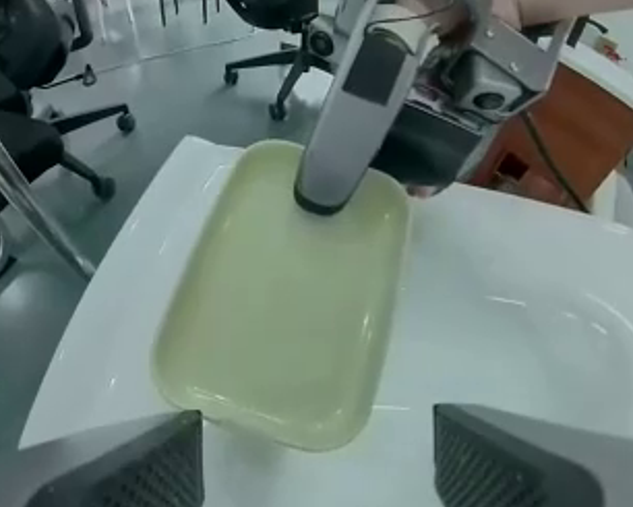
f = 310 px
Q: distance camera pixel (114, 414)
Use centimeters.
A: Maybe 11 centimetres.
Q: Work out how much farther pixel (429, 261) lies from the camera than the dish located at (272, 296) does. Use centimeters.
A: Roughly 6 centimetres.
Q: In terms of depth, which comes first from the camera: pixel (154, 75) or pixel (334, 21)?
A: The nearer one is pixel (334, 21).
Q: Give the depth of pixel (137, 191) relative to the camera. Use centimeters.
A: Estimated at 81 centimetres.
